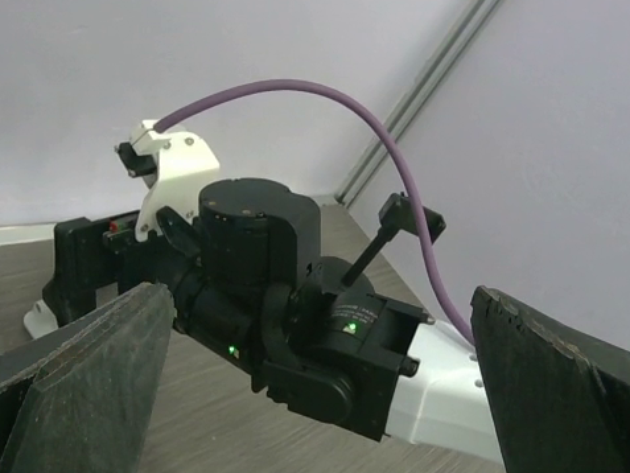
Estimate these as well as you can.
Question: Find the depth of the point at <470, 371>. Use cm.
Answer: The camera is 28.3 cm from the point at <470, 371>.

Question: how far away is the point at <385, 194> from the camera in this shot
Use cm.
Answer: Roughly 89.6 cm.

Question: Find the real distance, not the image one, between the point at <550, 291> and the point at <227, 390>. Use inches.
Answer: Best guess: 18.4 in.

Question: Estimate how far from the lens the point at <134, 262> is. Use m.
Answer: Estimated at 0.359 m.

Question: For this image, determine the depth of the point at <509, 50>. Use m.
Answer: The point at <509, 50> sits about 0.725 m away.

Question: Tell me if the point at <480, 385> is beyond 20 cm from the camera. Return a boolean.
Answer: True

